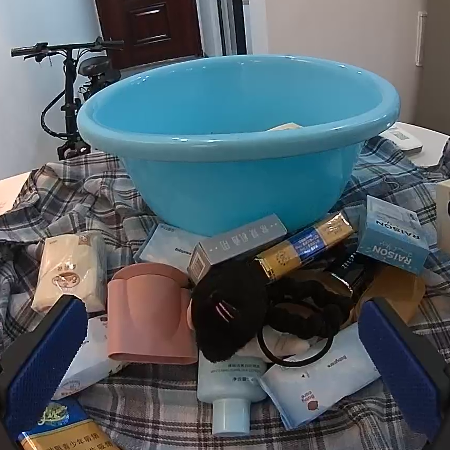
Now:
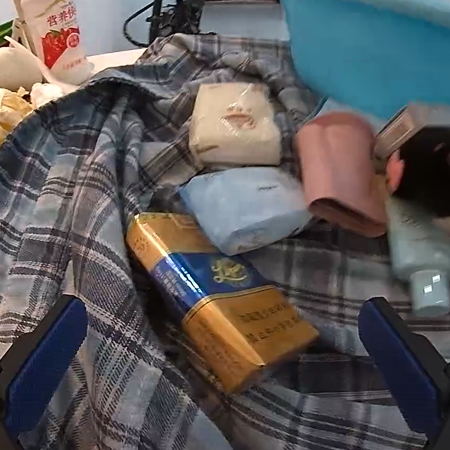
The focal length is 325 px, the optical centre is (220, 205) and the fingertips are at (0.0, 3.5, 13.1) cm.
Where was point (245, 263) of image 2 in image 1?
[71, 403]
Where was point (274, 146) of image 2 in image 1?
[93, 298]
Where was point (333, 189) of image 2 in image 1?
[126, 343]
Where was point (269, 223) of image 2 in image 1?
[79, 376]
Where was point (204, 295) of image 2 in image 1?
[26, 435]
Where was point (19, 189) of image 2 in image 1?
out of view
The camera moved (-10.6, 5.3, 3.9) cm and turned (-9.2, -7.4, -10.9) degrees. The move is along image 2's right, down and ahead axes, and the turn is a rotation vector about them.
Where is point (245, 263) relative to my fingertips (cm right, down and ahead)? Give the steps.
In image 1: (71, 403)
Lens distortion: too large to triangulate
Depth ≈ 15.2 cm
Right of the camera = (x - centre x) · depth / focal length = (245 - 220) · 15.2 / 325 = 1.2 cm
Down from the camera = (y - centre y) · depth / focal length = (263 - 205) · 15.2 / 325 = 2.7 cm
Offset = (right, down, depth) - fingertips = (1.2, 2.7, 15.2) - (0.0, 3.5, 13.1) = (1.2, -0.8, 2.1) cm
Is that point where the fingertips would close? no
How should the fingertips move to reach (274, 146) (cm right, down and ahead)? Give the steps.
In image 1: (93, 298)
Lens distortion: too large to triangulate
Depth ≈ 19.8 cm
Right of the camera ≈ 3.4 cm
Down from the camera ≈ -3.7 cm
Offset = (right, down, depth) - fingertips = (3.4, -3.7, 19.8) - (0.0, 3.5, 13.1) = (3.4, -7.2, 6.7) cm
Is that point where the fingertips would close? no
